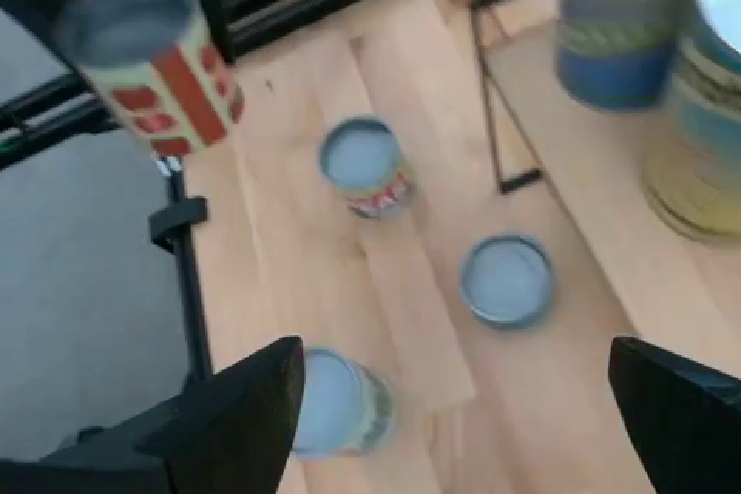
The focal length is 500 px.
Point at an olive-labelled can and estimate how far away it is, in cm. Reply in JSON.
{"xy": [348, 419], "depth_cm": 28.6}
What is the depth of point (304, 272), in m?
0.415
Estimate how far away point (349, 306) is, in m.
0.394
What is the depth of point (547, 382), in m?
0.337
